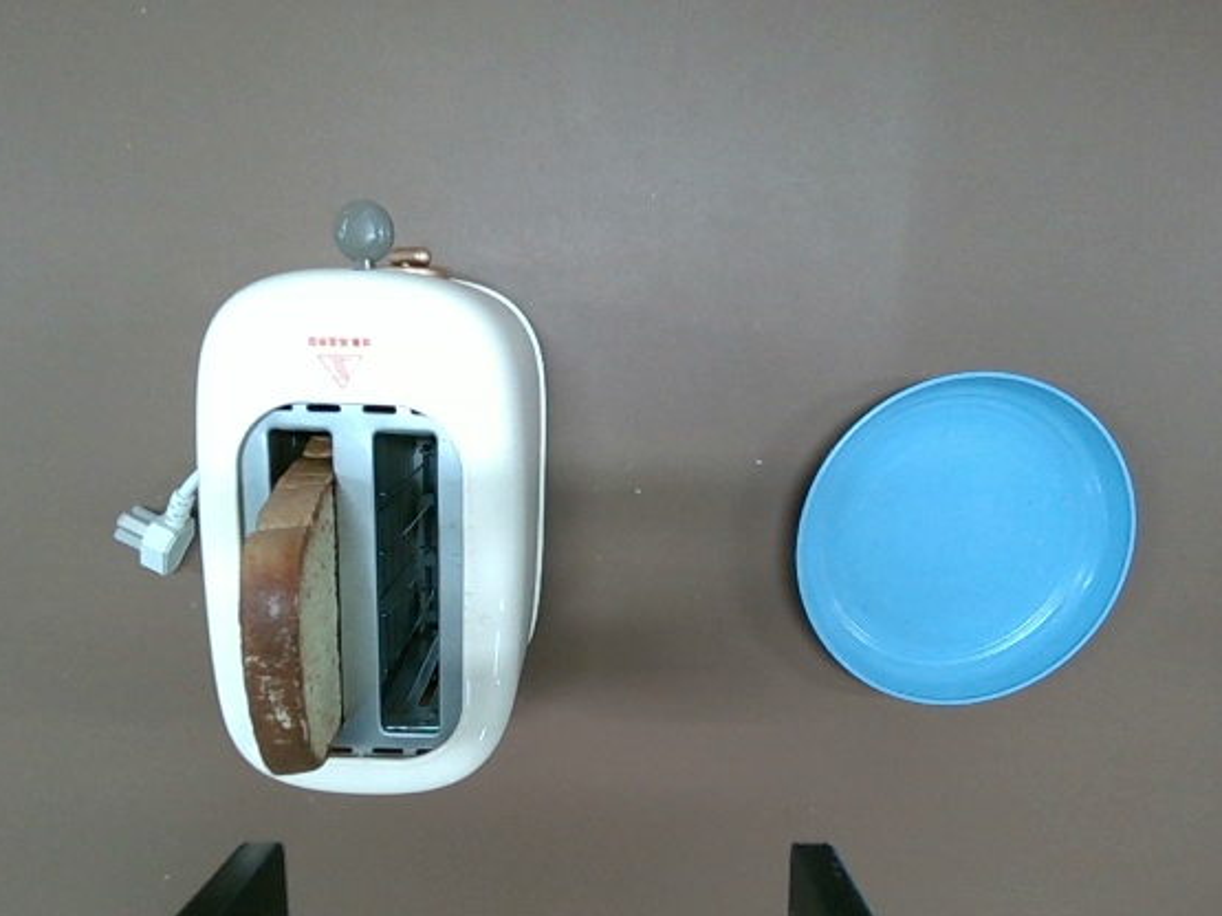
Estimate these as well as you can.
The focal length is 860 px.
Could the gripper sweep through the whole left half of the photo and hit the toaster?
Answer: yes
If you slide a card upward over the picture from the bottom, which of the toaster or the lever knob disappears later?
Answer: the lever knob
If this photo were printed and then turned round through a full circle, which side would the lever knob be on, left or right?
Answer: left
